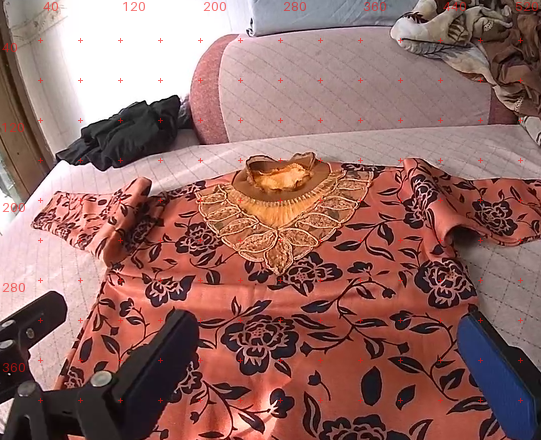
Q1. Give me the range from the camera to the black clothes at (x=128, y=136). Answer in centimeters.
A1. 67.2 centimetres.

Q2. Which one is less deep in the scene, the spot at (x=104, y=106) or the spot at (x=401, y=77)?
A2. The spot at (x=401, y=77).

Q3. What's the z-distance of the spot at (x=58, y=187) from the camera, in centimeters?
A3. 70.6 centimetres.

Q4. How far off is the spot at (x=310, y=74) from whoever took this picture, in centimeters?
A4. 63.1 centimetres.

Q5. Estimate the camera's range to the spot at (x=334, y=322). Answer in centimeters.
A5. 30.3 centimetres.

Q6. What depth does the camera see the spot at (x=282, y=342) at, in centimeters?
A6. 28.7 centimetres.

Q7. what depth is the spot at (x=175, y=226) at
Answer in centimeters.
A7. 48.6 centimetres.

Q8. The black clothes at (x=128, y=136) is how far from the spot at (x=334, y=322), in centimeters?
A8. 62.4 centimetres.

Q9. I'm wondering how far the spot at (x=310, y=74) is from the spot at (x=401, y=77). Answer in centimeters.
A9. 20.2 centimetres.

